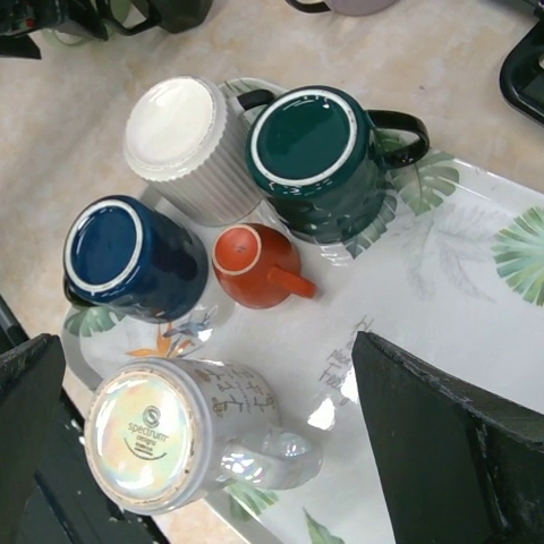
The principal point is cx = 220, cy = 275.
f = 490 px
In the camera frame (x right, y down, z forward), what are the coordinates of the mug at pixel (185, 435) if the origin is placed at the point where the gripper's fingertips meet? Use cm.
=> (-1.5, 6.6, 11.4)
